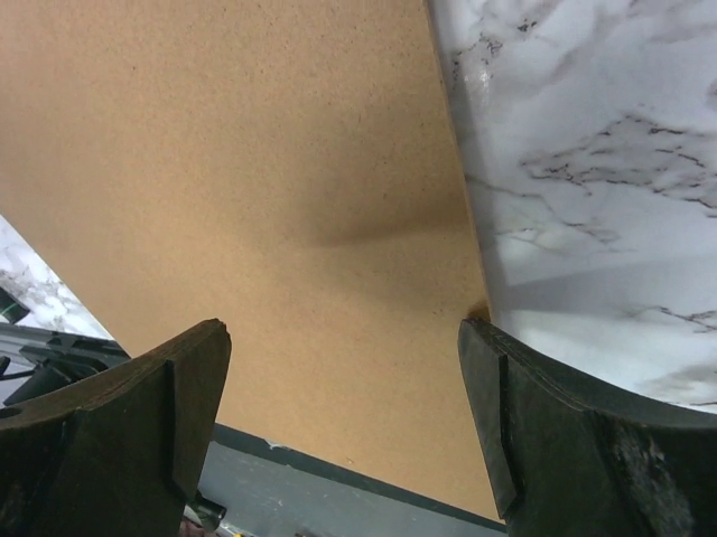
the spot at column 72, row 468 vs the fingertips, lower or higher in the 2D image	Lower.
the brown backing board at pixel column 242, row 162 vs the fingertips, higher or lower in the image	Higher.
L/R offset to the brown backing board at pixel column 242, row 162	36 millimetres left.
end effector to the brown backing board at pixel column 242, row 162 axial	50 millimetres.
